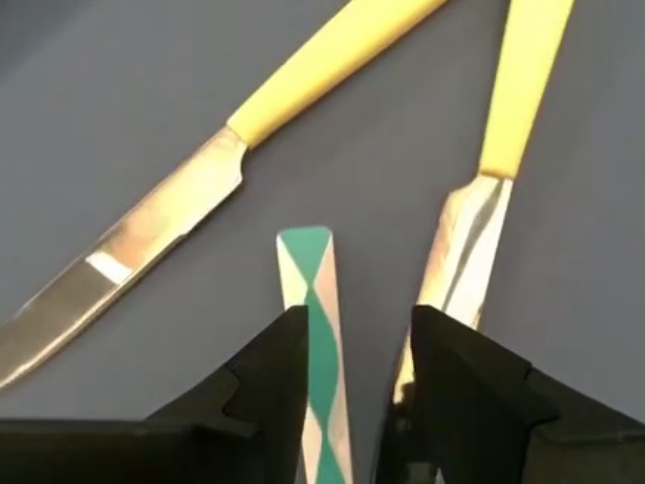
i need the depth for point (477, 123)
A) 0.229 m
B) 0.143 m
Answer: B
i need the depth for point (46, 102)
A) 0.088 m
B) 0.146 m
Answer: B
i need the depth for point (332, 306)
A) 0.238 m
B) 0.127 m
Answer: B
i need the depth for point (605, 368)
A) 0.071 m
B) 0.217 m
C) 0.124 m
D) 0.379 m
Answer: C
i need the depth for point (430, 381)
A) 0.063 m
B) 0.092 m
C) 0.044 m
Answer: B
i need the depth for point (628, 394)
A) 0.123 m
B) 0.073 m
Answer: A
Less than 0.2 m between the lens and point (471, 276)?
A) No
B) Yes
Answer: B
